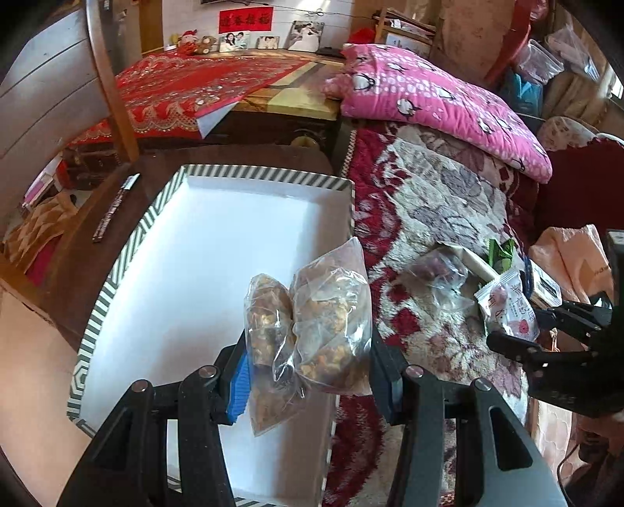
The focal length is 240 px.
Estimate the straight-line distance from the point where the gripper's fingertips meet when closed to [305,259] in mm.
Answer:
119

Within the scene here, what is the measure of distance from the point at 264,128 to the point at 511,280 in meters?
0.598

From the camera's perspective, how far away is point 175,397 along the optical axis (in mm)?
65

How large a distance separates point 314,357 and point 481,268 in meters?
0.247

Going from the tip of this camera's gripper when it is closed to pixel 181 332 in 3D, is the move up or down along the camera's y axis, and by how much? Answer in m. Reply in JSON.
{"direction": "down", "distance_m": 0.028}

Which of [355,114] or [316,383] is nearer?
[316,383]

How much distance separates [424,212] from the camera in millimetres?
324

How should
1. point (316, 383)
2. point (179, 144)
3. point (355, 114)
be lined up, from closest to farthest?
point (316, 383) < point (355, 114) < point (179, 144)

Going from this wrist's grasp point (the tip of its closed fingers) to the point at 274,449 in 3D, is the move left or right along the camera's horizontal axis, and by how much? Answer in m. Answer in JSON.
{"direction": "left", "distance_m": 0.028}

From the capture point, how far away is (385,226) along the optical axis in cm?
29.1

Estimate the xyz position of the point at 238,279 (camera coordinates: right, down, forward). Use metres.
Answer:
(-0.071, 0.016, 0.224)

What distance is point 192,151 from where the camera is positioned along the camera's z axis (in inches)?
13.88

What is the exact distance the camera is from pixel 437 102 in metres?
0.358

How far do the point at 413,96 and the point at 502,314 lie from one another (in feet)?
1.424

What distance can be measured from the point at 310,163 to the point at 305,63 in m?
0.899

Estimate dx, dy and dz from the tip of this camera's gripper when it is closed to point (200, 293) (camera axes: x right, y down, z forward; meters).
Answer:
(-0.106, -0.006, 0.081)

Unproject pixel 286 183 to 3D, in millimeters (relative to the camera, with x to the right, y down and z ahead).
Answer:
(-30, -97, 280)

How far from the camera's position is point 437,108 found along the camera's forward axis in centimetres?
36.0

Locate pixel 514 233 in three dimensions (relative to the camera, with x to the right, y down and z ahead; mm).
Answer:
(451, -64, 387)

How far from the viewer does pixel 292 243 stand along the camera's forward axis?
254 mm

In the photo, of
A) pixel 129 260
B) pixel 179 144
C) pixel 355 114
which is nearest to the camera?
pixel 129 260

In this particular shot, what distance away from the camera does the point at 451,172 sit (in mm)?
395

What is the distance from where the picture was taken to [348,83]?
16.12 inches

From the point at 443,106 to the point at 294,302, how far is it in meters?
0.506

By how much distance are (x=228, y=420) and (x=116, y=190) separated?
1.351 ft

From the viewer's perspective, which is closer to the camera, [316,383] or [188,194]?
[316,383]

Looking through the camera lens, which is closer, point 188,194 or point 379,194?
point 188,194
